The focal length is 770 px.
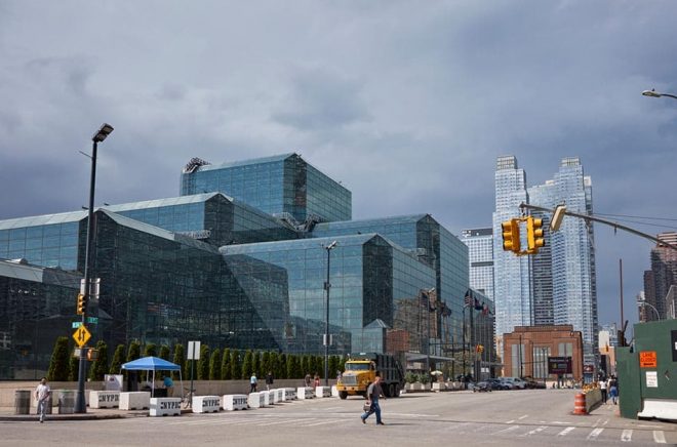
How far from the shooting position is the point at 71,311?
75250 mm

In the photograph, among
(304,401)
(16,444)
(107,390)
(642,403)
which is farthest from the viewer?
(304,401)

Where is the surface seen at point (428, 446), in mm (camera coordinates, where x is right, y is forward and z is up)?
(2211, 18969, -5497)

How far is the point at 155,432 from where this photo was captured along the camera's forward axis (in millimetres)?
23203

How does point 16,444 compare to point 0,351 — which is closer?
point 16,444

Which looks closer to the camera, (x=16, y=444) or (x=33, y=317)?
(x=16, y=444)

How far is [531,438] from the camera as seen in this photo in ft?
72.3

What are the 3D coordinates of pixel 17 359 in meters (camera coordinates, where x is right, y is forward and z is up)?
(-27.63, 66.38, -11.72)

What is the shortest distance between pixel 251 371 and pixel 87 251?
96.5ft

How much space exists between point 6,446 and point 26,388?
71.1ft

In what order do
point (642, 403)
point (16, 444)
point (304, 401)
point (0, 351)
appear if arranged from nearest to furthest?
1. point (16, 444)
2. point (642, 403)
3. point (304, 401)
4. point (0, 351)

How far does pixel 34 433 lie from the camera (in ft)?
73.3

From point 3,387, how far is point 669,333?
1205 inches

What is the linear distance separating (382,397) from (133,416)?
2405 cm

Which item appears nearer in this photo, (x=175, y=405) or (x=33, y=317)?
(x=175, y=405)

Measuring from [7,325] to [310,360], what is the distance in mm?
27086

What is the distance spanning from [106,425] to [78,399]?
598cm

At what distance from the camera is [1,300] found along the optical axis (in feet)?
221

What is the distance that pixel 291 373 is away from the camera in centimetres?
6862

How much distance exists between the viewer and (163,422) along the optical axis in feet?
91.9

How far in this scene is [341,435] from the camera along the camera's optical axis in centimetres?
2248

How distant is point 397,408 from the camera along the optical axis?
39000 mm

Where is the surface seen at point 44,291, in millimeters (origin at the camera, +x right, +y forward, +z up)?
(-27650, 72438, -6418)
